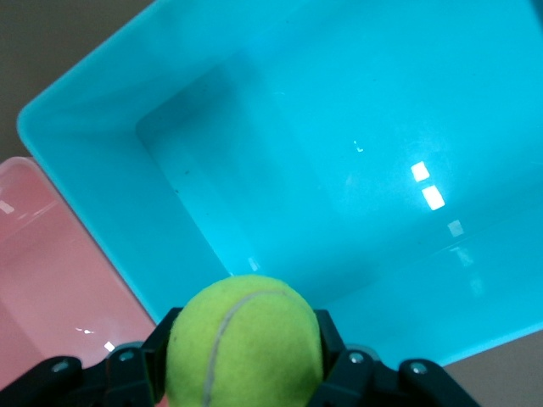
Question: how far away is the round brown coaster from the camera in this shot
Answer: No round brown coaster in view, so I can't say.

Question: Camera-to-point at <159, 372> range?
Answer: Along the camera's viewing axis, the point at <159, 372> is 12.2cm out.

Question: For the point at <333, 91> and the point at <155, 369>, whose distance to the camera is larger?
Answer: Of the point at <333, 91> and the point at <155, 369>, the one farther from the camera is the point at <333, 91>.

